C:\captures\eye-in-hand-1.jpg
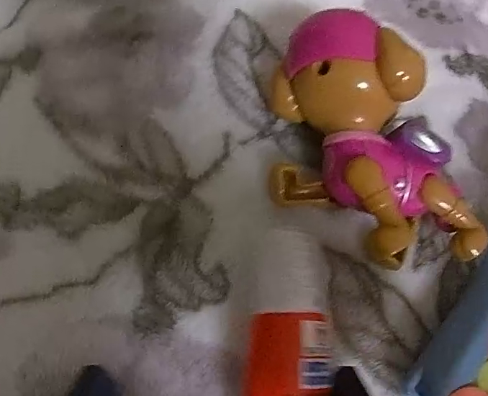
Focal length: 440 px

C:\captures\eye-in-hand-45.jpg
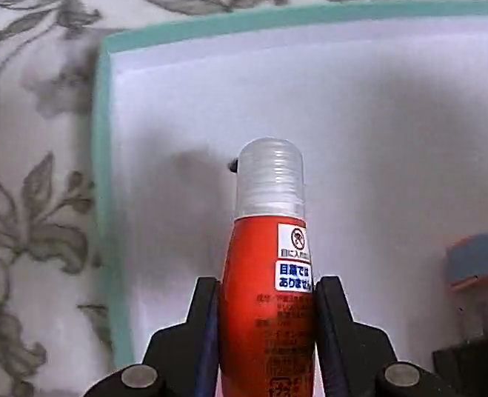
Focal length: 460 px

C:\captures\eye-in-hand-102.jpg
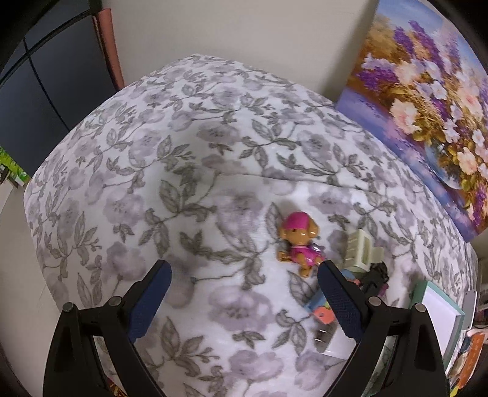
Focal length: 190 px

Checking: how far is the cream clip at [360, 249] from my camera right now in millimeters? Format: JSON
{"answer_mm": 199}

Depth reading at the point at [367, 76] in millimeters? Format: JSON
{"answer_mm": 253}

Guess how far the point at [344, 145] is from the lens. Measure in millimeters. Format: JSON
{"answer_mm": 308}

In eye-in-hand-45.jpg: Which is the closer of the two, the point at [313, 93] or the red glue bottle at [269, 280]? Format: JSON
{"answer": "red glue bottle at [269, 280]"}

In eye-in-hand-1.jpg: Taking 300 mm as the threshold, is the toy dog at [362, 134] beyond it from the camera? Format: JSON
{"answer": false}

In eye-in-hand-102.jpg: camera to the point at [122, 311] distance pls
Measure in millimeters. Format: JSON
{"answer_mm": 61}

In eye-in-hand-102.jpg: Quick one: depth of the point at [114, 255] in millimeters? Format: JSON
{"answer_mm": 203}

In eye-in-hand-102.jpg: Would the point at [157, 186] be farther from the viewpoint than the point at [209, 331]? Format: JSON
{"answer": true}

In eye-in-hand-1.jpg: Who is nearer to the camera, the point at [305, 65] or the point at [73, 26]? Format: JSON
{"answer": "point at [305, 65]"}

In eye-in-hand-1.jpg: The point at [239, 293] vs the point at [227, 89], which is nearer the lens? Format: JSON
{"answer": "point at [239, 293]"}

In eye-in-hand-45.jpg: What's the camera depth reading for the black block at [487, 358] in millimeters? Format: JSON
{"answer_mm": 162}

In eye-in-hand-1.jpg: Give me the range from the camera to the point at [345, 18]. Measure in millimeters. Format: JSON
{"answer_mm": 117}

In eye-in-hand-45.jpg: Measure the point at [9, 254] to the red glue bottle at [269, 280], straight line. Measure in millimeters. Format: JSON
{"answer_mm": 156}

